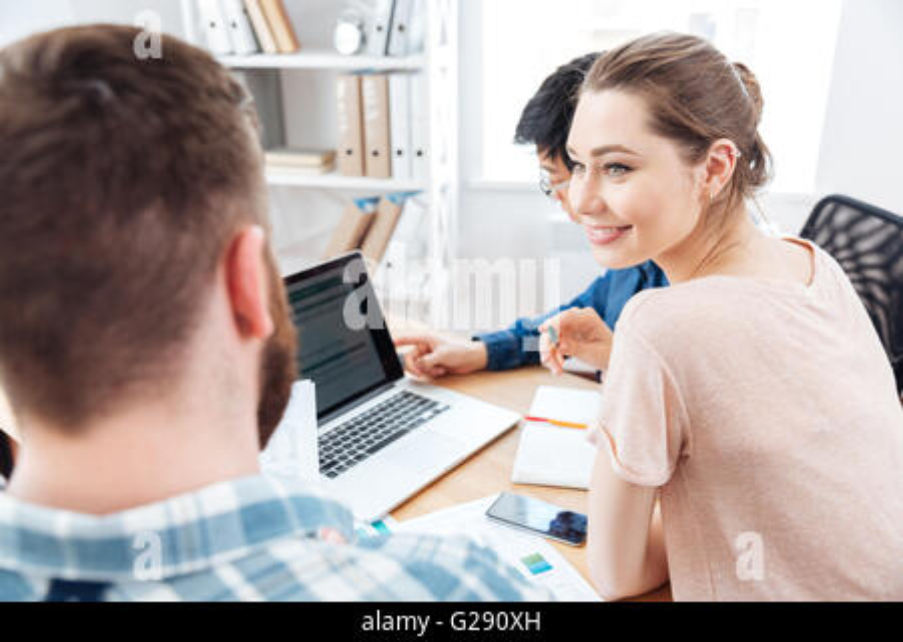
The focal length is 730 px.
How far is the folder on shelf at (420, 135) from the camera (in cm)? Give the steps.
Edges: (419, 73), (420, 182)
Physical span ≈ 33.4 cm
Apparent span = sqrt((420 - 419)^2 + (182 - 73)^2) = 109 px
Depth = focal length * physical span / apparent span = 730 * 33.4 / 109 = 223.7 cm
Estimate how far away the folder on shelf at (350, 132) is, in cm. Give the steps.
Edges: (348, 74), (351, 177)
Physical span ≈ 32.4 cm
Apparent span = sqrt((351 - 348)^2 + (177 - 74)^2) = 103 px
Depth = focal length * physical span / apparent span = 730 * 32.4 / 103 = 229.6 cm
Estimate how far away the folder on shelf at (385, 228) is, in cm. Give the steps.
Edges: (398, 193), (370, 261)
Physical span ≈ 23.9 cm
Apparent span = sqrt((398 - 370)^2 + (261 - 193)^2) = 74 px
Depth = focal length * physical span / apparent span = 730 * 23.9 / 74 = 235.8 cm
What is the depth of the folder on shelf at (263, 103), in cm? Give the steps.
Edges: (253, 69), (284, 145)
Physical span ≈ 28.3 cm
Apparent span = sqrt((284 - 253)^2 + (145 - 69)^2) = 82 px
Depth = focal length * physical span / apparent span = 730 * 28.3 / 82 = 251.9 cm
